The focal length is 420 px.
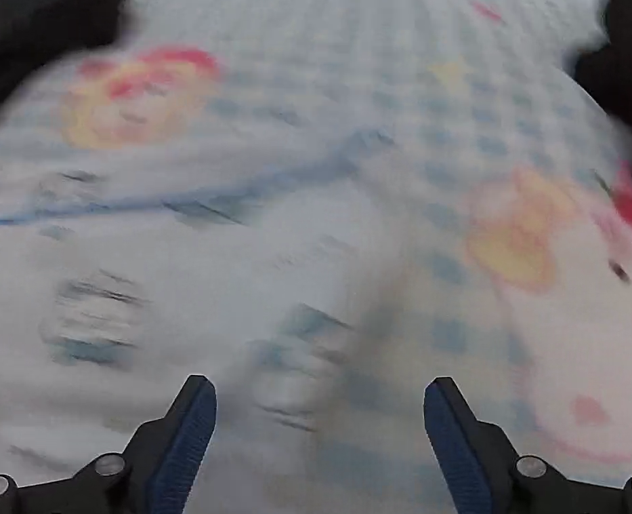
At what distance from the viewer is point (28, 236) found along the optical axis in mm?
166

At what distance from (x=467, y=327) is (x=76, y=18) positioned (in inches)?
14.98

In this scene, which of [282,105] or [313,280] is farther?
[282,105]

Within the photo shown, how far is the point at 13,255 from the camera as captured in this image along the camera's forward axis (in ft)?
0.522

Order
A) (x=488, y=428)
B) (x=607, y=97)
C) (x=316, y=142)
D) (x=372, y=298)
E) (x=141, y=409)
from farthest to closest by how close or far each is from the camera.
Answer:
(x=607, y=97), (x=316, y=142), (x=372, y=298), (x=141, y=409), (x=488, y=428)

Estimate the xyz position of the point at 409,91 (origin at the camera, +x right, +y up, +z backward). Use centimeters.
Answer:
(5.5, 9.8, -22.8)

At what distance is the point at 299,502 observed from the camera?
107 millimetres

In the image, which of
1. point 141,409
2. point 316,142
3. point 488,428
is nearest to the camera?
point 488,428

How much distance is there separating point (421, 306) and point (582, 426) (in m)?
0.076

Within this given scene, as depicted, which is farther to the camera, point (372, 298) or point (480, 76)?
point (480, 76)

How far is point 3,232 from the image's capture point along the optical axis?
6.64 inches

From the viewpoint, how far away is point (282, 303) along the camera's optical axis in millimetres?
146

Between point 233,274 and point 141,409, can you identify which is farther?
point 233,274

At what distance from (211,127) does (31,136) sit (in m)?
0.130

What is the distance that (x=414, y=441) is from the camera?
11.8cm

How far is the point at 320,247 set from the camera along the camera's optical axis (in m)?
0.161

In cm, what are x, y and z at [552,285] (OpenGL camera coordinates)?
(9.9, -1.1, -15.4)

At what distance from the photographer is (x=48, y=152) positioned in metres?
0.206

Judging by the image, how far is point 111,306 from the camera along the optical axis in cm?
14.4

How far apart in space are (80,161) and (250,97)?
0.102 metres

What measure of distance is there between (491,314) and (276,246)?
8.7cm

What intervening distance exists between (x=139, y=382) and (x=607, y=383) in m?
0.172

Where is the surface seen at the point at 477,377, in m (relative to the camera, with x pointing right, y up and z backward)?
(0.056, -0.041, -0.131)
